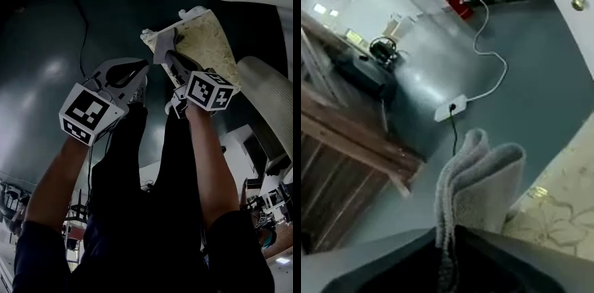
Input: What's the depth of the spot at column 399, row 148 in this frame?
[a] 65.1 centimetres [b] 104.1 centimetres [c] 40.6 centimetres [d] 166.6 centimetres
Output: b
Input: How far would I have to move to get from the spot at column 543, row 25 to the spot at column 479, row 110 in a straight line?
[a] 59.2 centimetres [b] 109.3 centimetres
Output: a
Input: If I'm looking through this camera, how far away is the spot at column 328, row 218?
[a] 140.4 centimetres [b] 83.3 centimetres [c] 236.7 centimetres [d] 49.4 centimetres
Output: a
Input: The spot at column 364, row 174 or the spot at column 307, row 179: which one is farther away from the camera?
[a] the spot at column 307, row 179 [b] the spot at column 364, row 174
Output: a
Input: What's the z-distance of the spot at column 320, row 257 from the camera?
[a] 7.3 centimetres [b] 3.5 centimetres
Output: a
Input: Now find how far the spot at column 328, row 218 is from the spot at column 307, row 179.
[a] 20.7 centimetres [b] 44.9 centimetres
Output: b
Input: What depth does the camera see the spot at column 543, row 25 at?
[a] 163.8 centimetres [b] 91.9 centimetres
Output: b
